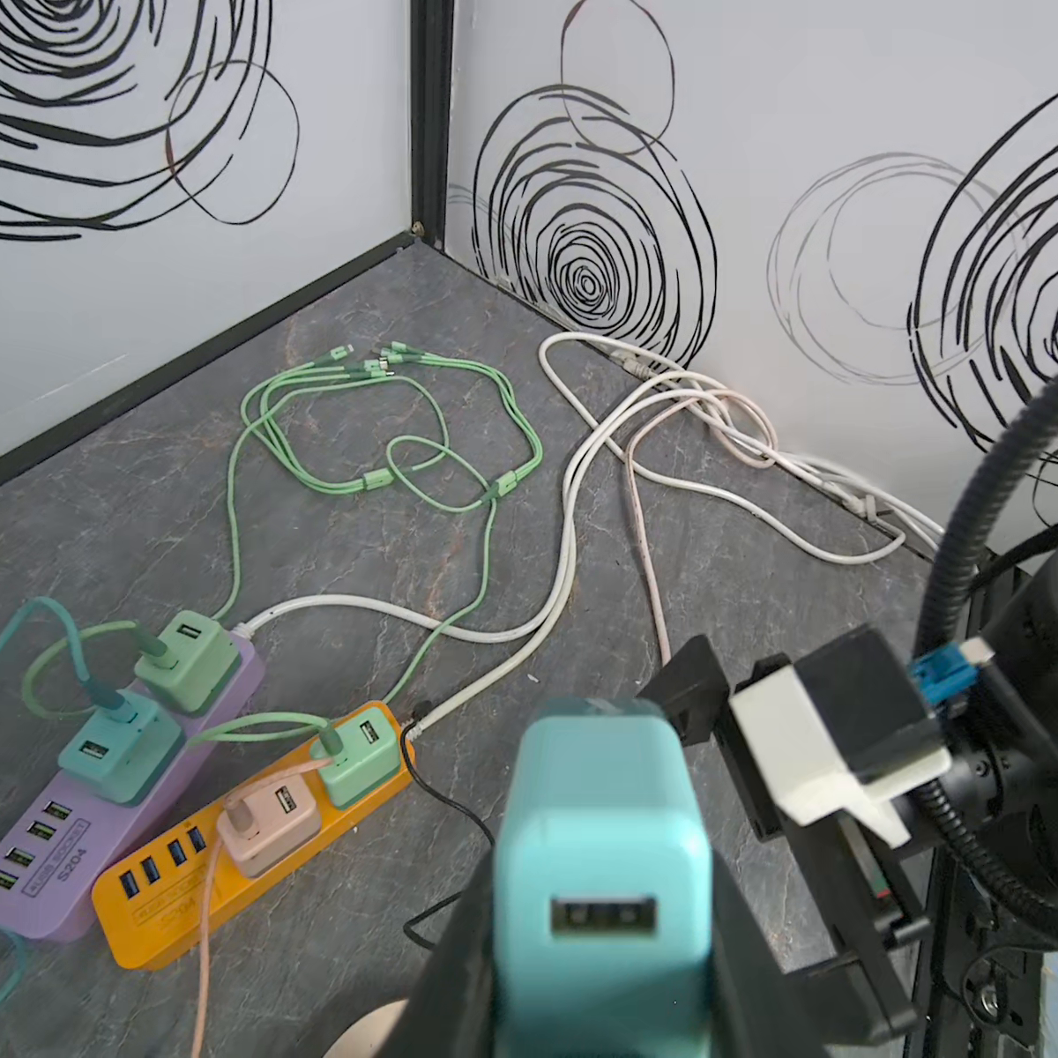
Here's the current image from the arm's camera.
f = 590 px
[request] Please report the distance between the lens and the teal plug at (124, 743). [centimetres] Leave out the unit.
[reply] 28.8
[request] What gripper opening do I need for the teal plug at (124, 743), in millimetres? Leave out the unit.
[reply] 44
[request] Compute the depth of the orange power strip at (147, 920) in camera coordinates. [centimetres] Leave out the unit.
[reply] 29.2
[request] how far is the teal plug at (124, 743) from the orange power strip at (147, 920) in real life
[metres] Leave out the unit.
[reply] 0.084
